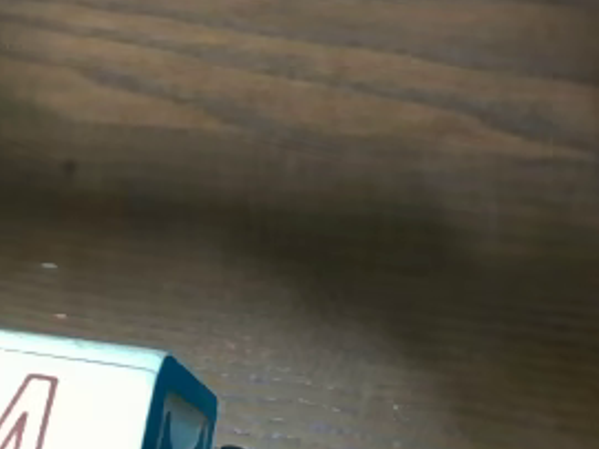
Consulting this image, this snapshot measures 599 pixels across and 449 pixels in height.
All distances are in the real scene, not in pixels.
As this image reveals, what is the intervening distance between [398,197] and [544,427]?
0.075 m

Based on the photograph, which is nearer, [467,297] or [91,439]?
[91,439]

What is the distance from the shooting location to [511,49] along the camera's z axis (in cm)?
23.2

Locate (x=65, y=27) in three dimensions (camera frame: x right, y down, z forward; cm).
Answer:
(-8.6, -7.2, 25.5)

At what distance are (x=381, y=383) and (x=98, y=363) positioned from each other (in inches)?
5.09

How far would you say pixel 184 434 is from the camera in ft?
0.315

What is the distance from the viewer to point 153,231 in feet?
0.746

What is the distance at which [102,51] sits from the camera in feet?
0.820

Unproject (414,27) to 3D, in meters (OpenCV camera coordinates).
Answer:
(0.035, -0.062, 0.238)

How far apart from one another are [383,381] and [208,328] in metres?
0.053

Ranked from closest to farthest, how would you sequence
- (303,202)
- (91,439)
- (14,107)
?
(91,439) → (303,202) → (14,107)

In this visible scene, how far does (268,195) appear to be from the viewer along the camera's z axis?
0.743ft

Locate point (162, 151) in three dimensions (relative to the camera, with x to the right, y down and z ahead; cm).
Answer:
(-4.6, -2.4, 23.5)

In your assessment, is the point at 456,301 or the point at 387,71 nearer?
the point at 456,301

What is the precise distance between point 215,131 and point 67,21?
75mm

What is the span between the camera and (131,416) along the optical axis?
0.086 metres

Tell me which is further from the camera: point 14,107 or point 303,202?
point 14,107

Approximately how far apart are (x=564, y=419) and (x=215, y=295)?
0.333 feet

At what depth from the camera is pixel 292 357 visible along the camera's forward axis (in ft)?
0.691

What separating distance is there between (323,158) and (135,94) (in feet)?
0.228

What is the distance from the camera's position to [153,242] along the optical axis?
0.742ft

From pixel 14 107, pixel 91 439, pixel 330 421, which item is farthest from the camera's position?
pixel 14 107

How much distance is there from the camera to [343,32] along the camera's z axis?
24.1 cm
